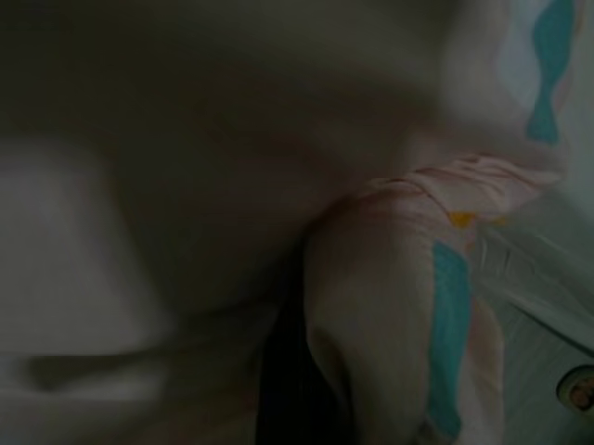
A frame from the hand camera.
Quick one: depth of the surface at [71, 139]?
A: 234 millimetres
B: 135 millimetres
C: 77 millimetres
C
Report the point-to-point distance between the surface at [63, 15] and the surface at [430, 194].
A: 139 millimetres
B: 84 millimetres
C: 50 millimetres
B
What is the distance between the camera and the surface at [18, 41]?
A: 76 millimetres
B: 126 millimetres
A
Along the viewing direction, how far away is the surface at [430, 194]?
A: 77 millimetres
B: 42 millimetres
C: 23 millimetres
A
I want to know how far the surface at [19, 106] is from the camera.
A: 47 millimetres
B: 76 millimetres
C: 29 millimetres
B
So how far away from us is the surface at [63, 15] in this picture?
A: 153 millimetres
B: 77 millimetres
B
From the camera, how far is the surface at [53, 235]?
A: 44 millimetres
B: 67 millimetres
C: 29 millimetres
B
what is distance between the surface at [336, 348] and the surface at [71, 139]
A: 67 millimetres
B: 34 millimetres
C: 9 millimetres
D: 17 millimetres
A
